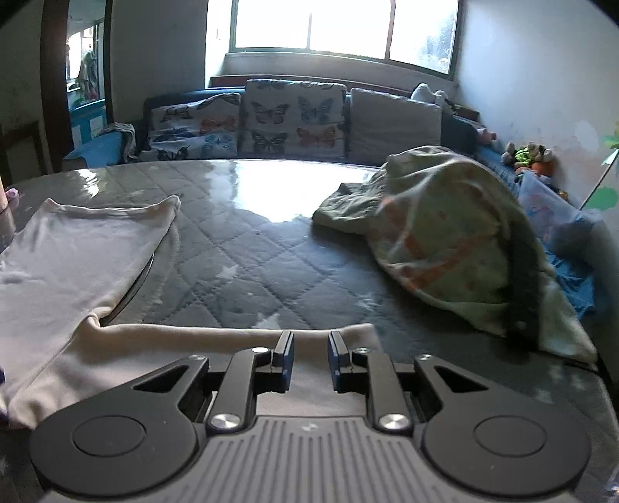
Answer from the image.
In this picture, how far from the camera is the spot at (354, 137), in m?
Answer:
I'd say 1.56 m.
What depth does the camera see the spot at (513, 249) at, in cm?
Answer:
It's 25 cm away.
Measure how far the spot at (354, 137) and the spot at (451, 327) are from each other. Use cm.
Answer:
157 cm or so.
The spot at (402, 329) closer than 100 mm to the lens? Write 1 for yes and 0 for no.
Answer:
0
